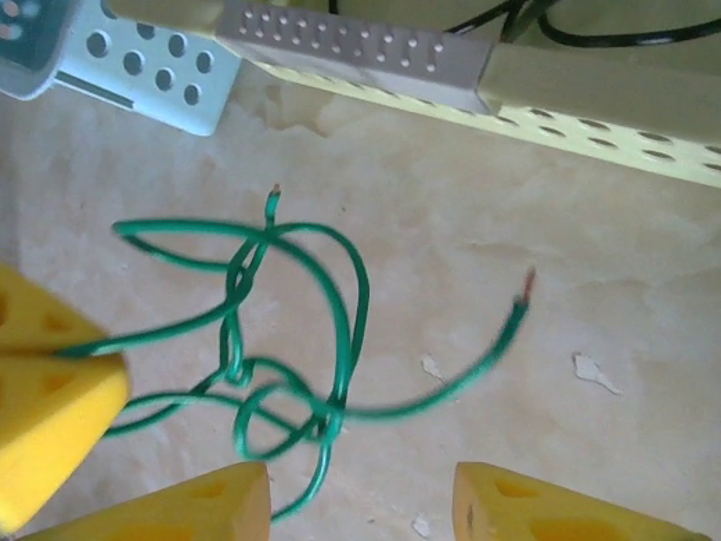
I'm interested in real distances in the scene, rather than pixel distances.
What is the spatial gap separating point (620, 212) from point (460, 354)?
68 mm

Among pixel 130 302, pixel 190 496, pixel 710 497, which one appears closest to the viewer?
pixel 190 496

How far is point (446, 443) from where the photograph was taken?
18.6 cm

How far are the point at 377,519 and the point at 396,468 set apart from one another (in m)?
0.020

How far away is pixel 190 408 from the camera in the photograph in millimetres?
248

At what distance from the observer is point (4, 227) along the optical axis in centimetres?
35.4

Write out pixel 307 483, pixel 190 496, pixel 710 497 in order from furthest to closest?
pixel 307 483, pixel 710 497, pixel 190 496

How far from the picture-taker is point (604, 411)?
0.532 ft

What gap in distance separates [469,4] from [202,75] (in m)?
0.117

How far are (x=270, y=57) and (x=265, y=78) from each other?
0.373 feet

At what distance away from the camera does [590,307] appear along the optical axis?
0.168 m

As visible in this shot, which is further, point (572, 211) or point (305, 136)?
point (305, 136)

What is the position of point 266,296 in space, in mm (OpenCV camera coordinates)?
(-40, 11, 234)

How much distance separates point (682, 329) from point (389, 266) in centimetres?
9.8

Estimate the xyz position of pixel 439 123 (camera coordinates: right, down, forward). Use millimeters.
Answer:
(29, -54, 203)

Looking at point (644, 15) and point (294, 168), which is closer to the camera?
point (644, 15)

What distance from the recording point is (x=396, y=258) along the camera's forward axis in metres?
0.205

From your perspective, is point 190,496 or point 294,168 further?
point 294,168

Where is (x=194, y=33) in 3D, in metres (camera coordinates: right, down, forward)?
(-0.046, -0.066, 0.152)

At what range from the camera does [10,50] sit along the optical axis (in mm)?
344

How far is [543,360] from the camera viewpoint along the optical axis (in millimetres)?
173

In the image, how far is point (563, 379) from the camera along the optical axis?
169mm

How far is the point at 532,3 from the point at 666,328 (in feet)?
0.367
